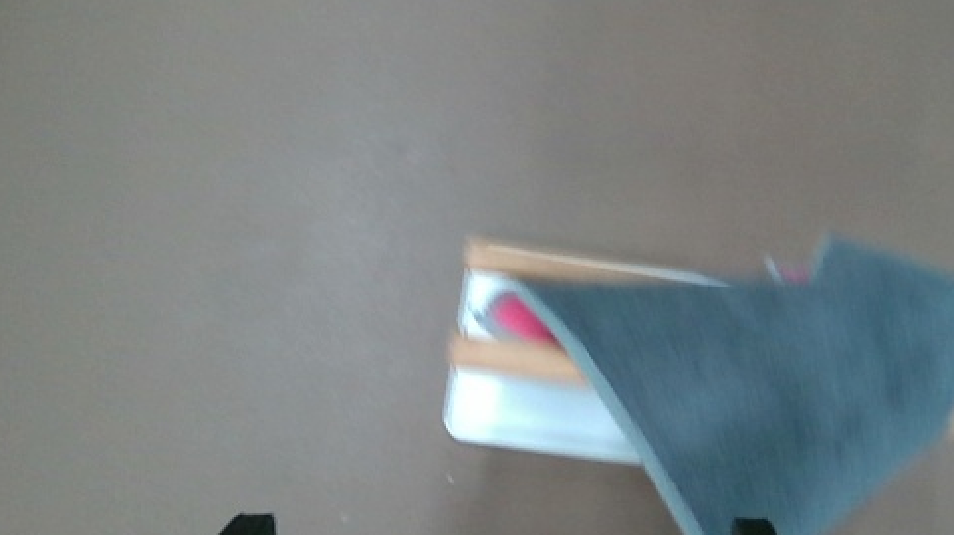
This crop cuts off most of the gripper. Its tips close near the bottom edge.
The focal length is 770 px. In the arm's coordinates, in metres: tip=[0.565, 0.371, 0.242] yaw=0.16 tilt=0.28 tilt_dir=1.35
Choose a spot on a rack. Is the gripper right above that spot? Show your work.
Rack: pixel (512, 415)
Where the gripper would land: (490, 440)
Gap right in the image: about 0.011 m
Gap up in the image: about 0.013 m
Image right, in the arm's axes = (cos(yaw), sin(yaw)) = (cos(0.16), sin(0.16)) = (0.987, 0.159)
Image up, in the arm's axes = (-sin(yaw), cos(yaw)) = (-0.159, 0.987)
Move = gap right * image right + gap up * image up = 0.011 * (0.987, 0.159) + 0.013 * (-0.159, 0.987) = (0.009, 0.015) m
Goal = tip + move = (0.565, 0.371) + (0.009, 0.015) = (0.574, 0.386) m
Distance to move = sqrt(0.009^2 + 0.015^2) = 0.017 m
Lined up (within 0.02 m)? 0.017 < 0.02, so yes
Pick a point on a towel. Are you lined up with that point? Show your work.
Towel: pixel (786, 391)
Where the gripper would land: (490, 440)
Gap right in the image: about 0.092 m
Gap up in the image: about 0.027 m
Image right, in the arm's axes = (cos(yaw), sin(yaw)) = (cos(0.16), sin(0.16)) = (0.987, 0.159)
Image up, in the arm's axes = (-sin(yaw), cos(yaw)) = (-0.159, 0.987)
Move = gap right * image right + gap up * image up = 0.092 * (0.987, 0.159) + 0.027 * (-0.159, 0.987) = (0.087, 0.041) m
Goal = tip + move = (0.565, 0.371) + (0.087, 0.041) = (0.652, 0.412) m
Distance to move = sqrt(0.087^2 + 0.041^2) = 0.096 m
Lined up (within 0.02 m)? 0.096 >= 0.02, so no
